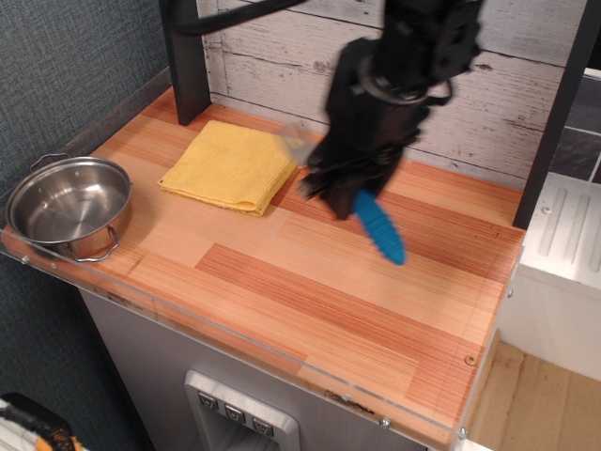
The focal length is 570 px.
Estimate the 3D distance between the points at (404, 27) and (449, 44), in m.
0.03
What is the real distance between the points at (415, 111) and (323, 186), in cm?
8.1
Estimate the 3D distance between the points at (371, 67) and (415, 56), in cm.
3.5
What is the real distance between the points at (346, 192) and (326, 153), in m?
0.04
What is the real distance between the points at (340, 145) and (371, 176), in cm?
6.6
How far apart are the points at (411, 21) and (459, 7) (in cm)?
3.7
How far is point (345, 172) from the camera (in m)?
0.35
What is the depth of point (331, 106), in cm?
35.8
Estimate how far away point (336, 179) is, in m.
0.36
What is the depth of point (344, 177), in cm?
35.5
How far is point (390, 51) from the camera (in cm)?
30.3
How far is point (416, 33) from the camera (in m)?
0.29
